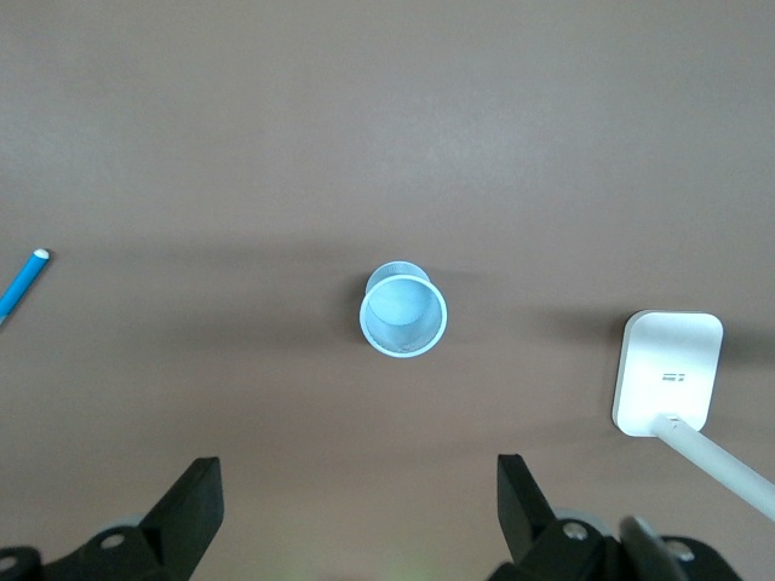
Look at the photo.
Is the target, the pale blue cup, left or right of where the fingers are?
right
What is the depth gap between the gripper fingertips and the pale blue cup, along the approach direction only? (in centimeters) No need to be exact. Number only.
41
